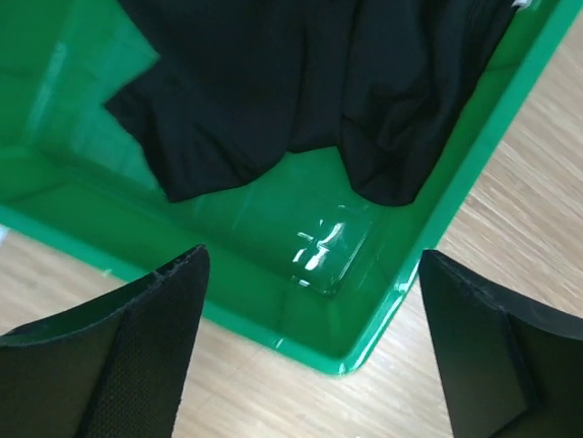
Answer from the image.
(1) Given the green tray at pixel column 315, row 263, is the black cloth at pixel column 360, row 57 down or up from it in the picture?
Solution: up
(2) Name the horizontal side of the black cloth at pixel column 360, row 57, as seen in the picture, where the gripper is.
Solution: left
